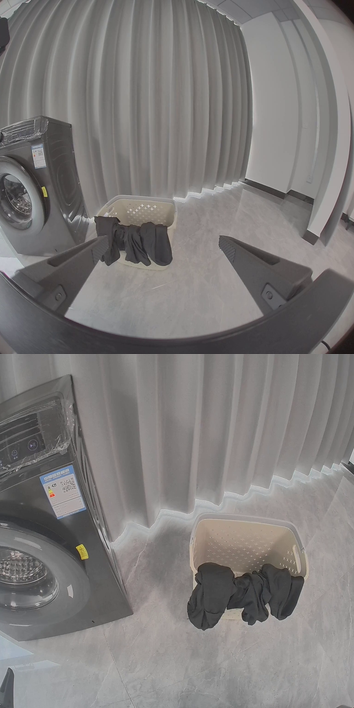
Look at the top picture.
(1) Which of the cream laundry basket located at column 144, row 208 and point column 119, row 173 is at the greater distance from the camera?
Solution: Point column 119, row 173.
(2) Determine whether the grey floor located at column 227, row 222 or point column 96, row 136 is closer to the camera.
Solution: Point column 96, row 136.
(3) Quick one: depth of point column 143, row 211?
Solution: 71 cm.
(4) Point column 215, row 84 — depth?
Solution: 116 cm.
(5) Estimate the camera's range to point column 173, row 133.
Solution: 107 cm.
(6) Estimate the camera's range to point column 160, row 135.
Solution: 107 cm.
